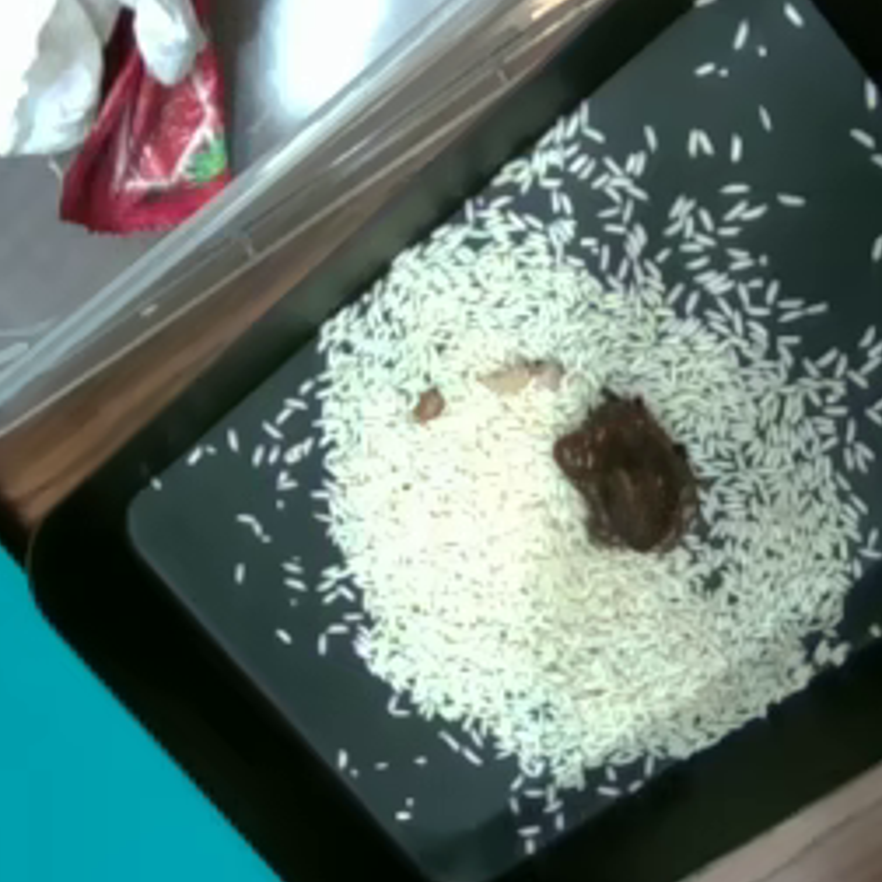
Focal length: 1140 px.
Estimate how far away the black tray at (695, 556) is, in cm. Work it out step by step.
Actual span ≈ 19.5 cm
Edges: (391, 208), (875, 761)
Span in pixels = √((875 − 391)² + (761 − 208)²) = 735 px
Depth = focal length × actual span ÷ span in pixels = 1140 × 19.5 ÷ 735 = 30.2 cm
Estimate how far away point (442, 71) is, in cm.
29.7
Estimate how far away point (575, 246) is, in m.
0.305
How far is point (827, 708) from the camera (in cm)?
32.2
